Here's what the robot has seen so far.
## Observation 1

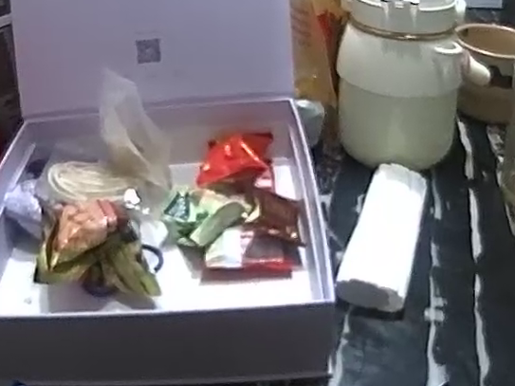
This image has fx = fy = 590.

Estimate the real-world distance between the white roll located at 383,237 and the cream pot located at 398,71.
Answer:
about 0.121 meters
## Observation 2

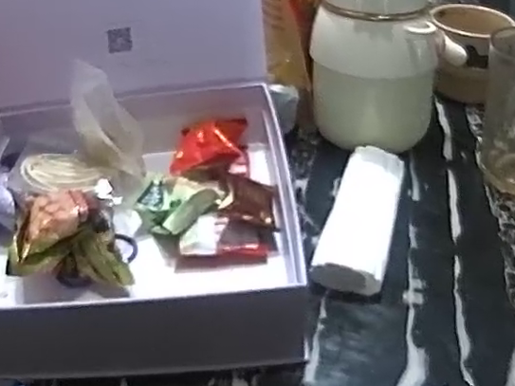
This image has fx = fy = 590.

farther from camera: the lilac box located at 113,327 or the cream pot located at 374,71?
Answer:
the cream pot
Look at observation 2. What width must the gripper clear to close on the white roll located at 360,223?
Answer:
about 0.044 meters
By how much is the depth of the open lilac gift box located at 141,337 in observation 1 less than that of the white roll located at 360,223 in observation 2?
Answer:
0.073 meters
